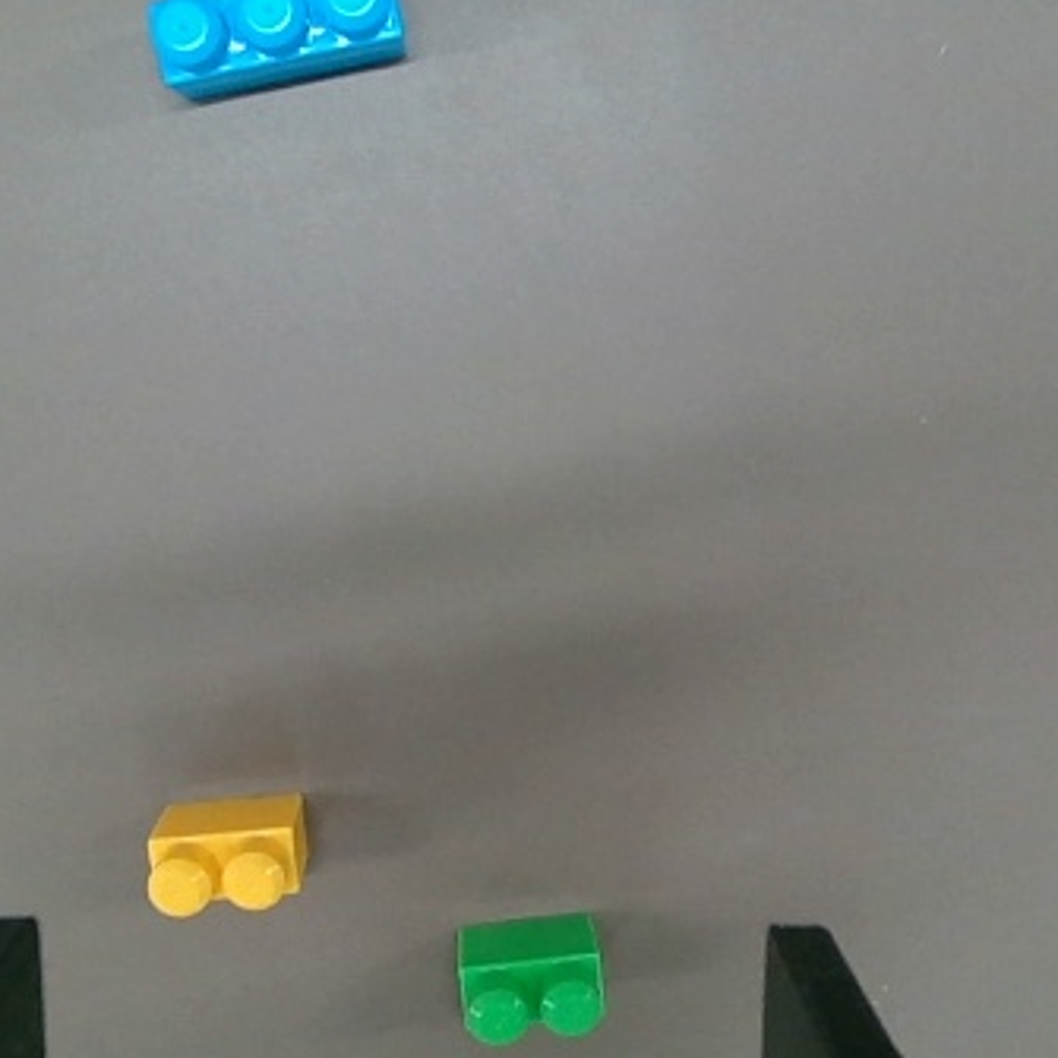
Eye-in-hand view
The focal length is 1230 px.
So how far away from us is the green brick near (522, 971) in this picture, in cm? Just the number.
54.2
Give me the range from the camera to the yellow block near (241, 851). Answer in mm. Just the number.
521
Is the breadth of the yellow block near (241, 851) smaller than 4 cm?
Nope
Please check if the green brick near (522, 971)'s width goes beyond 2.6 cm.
Yep
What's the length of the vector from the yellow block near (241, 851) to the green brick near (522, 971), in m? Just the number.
0.136
